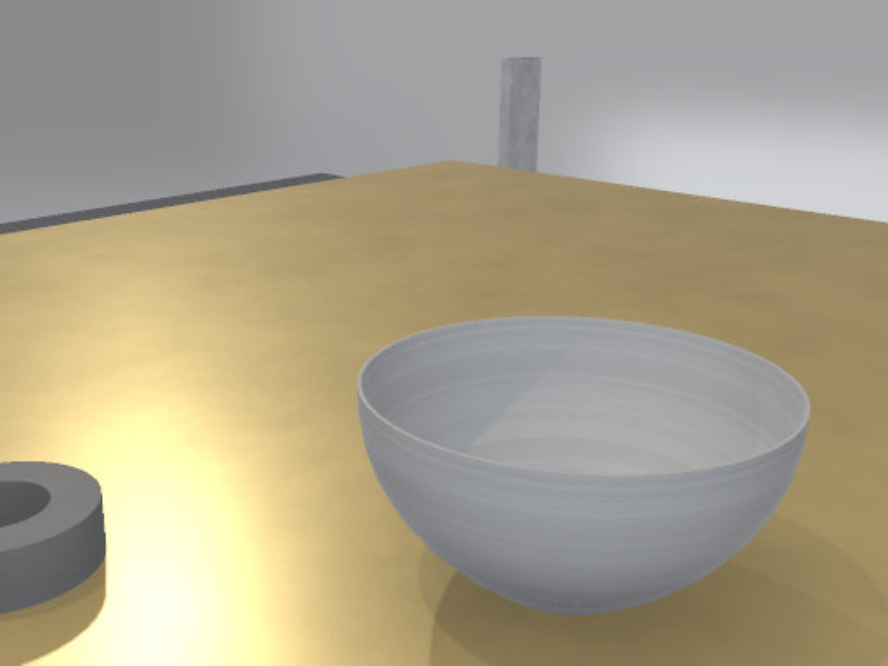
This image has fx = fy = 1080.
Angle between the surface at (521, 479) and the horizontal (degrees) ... 88
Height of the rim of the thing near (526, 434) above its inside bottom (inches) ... 2.2
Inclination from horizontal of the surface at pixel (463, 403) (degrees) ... 64
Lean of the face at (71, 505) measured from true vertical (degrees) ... 90
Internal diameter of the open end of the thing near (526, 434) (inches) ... 4.9
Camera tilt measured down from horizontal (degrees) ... 18
